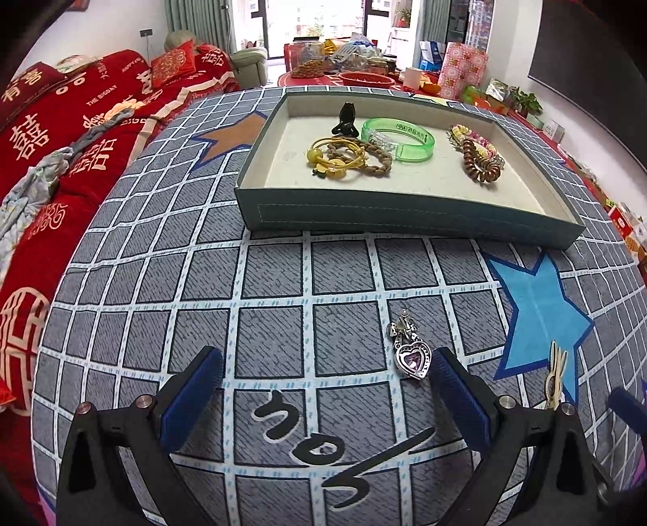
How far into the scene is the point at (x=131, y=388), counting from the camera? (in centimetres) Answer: 9.9
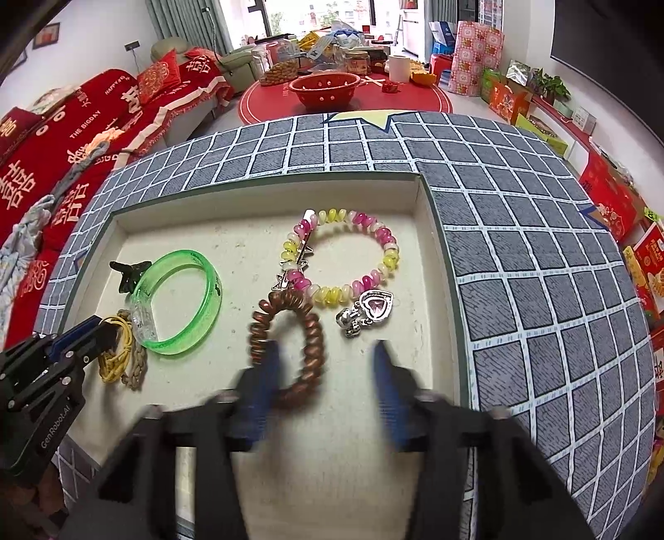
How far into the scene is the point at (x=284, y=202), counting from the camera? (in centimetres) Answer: 17.6
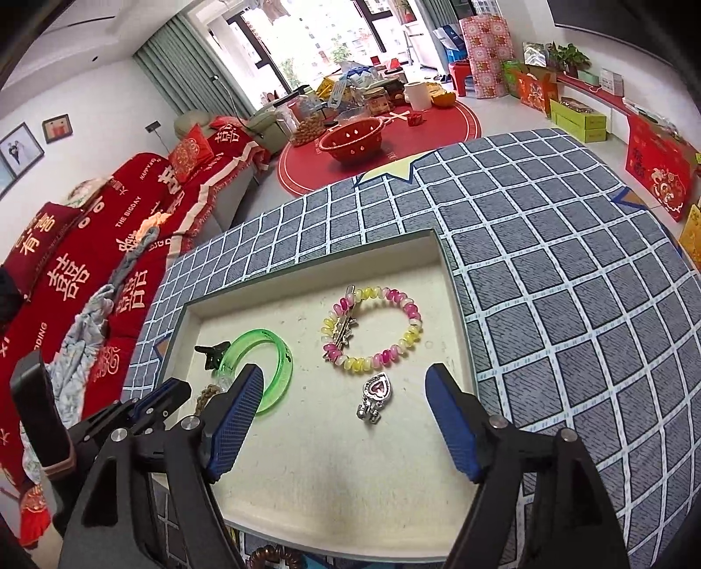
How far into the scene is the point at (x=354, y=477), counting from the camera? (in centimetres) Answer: 14.4
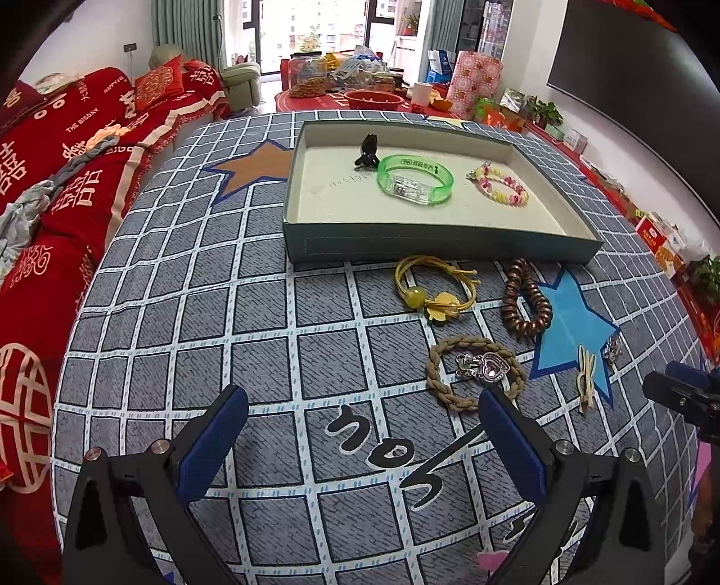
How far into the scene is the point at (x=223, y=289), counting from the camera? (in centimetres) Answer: 17.0
